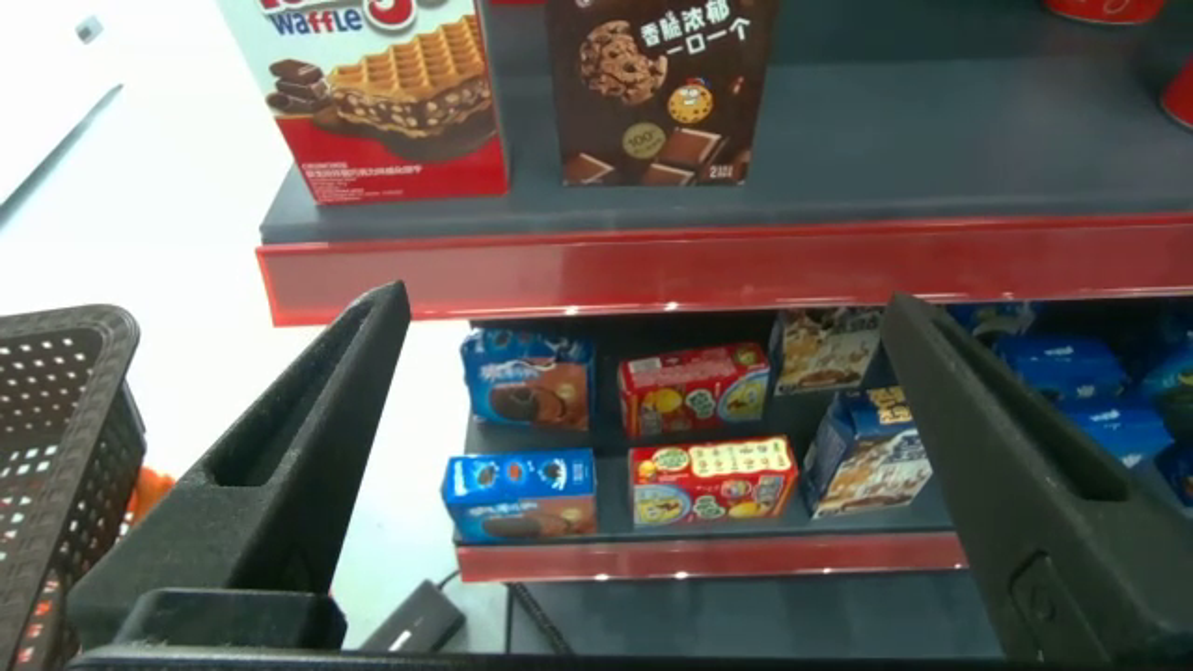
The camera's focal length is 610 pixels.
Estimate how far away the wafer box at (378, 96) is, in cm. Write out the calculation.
Actual size ≈ 8.8 cm
Edges: (265, 103), (490, 90)
Size in the image = sqrt((490 - 265)^2 + (103 - 90)^2) = 225 px
Distance from the camera = focal length * actual size / size in the image = 610 * 8.8 / 225 = 23.9 cm
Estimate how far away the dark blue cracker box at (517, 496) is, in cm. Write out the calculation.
Actual size ≈ 12.1 cm
Edges: (444, 501), (593, 492)
Size in the image = sqrt((593 - 444)^2 + (501 - 492)^2) = 149 px
Distance from the camera = focal length * actual size / size in the image = 610 * 12.1 / 149 = 49.5 cm
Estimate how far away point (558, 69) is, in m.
0.229
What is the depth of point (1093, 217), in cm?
25.7
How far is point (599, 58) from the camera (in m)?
0.225
